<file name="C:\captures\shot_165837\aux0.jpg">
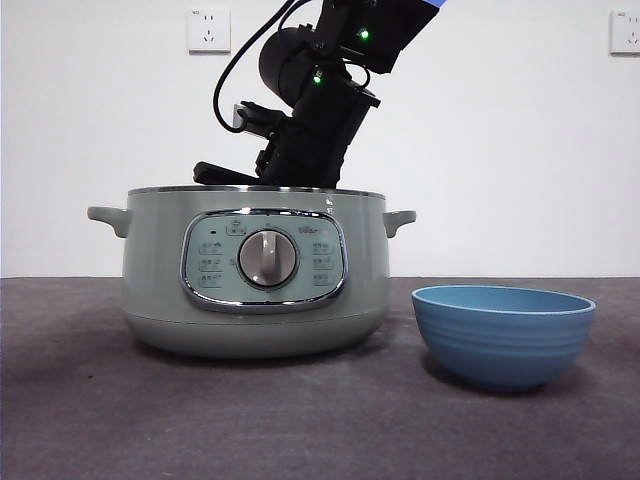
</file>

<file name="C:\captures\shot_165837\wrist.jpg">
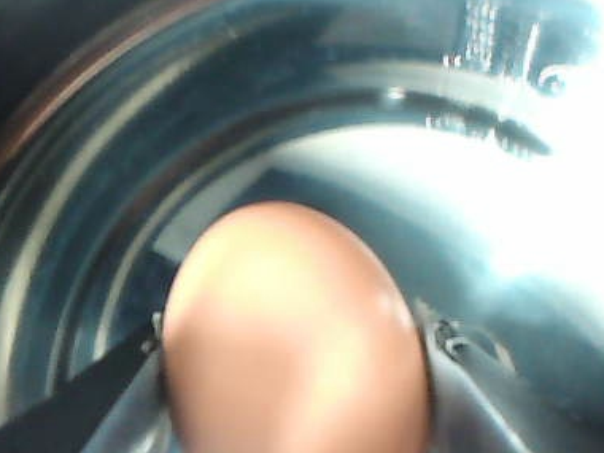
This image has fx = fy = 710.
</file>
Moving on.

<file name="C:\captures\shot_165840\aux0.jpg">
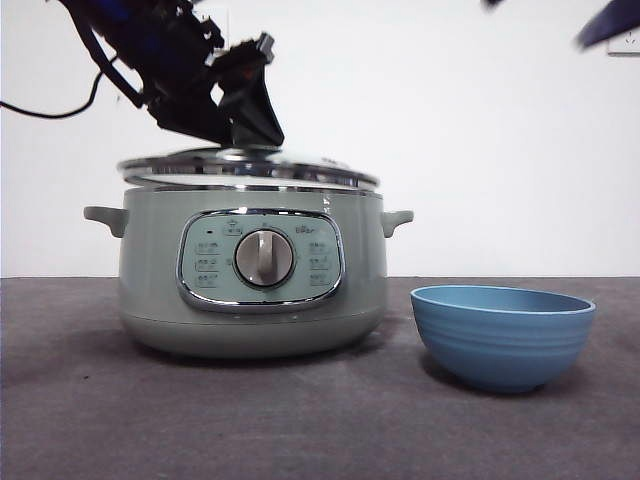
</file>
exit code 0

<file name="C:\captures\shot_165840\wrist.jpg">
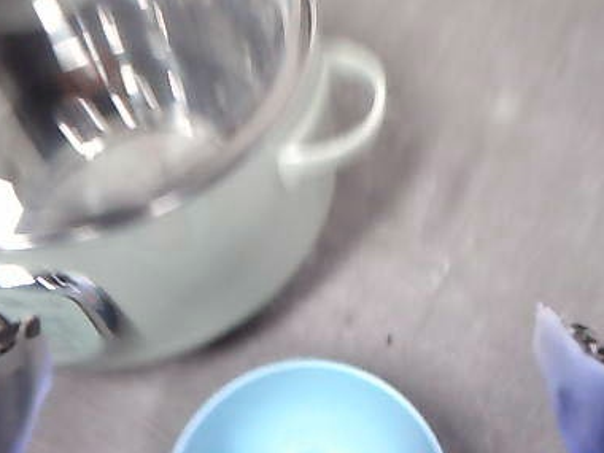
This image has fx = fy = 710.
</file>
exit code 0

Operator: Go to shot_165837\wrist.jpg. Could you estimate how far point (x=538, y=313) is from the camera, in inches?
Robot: Around 6.7 inches.
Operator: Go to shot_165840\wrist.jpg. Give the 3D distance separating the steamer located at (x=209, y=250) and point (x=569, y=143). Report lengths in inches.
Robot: Around 10.5 inches.
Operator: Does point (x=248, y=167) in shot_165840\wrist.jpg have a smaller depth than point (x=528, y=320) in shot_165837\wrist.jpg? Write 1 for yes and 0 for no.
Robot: 0
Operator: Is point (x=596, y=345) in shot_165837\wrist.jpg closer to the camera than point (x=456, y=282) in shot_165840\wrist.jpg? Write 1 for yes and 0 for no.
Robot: 1
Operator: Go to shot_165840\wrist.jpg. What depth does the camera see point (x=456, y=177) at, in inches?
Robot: Around 17.9 inches.
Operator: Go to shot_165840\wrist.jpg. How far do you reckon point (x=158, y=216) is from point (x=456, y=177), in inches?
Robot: Around 9.0 inches.
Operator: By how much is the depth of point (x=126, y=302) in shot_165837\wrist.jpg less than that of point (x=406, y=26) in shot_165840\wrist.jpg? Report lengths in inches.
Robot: 14.4 inches.
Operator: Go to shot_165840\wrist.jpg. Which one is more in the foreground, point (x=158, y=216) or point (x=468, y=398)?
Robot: Point (x=158, y=216).
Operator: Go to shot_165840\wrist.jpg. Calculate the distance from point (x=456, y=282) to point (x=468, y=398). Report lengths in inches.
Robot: Around 2.7 inches.
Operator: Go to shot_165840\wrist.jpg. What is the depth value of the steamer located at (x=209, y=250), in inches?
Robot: Around 12.5 inches.
